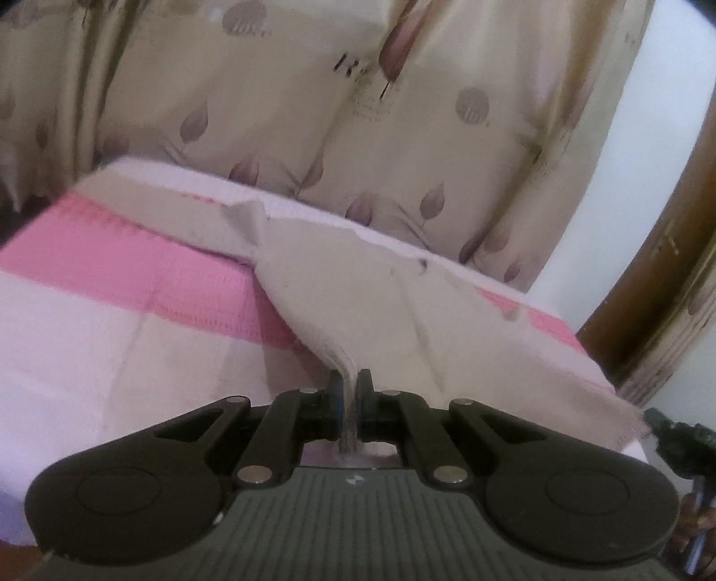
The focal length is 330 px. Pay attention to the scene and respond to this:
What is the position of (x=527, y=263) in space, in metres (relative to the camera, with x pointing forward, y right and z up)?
(0.794, 0.458, 0.091)

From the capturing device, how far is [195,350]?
284 millimetres

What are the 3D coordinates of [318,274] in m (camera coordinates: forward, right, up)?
(0.452, -0.047, 0.031)

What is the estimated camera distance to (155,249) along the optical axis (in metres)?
0.359

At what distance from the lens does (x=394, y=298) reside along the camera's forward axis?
489 millimetres

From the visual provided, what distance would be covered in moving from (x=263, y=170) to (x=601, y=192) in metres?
0.835

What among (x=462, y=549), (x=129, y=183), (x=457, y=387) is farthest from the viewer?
(x=129, y=183)

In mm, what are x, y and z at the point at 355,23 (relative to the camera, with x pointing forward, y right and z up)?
(425, 5, 466)

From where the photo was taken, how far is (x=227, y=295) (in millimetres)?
358

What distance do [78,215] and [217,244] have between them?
0.718 feet

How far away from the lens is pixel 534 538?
0.038 meters

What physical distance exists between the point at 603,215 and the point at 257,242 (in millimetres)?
888

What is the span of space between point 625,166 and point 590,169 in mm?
168

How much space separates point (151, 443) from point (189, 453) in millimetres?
11

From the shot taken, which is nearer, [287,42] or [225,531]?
[225,531]

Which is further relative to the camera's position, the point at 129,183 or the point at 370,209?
the point at 370,209

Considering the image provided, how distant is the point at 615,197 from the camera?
26.93 inches

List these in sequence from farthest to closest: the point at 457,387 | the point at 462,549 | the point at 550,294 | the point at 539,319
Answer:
the point at 550,294, the point at 539,319, the point at 457,387, the point at 462,549

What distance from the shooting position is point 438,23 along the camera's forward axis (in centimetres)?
40.4

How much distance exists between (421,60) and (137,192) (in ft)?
1.700

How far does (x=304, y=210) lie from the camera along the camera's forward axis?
2.014ft

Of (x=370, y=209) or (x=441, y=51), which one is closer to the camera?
(x=441, y=51)

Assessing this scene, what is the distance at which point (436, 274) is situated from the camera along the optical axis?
2.007 feet
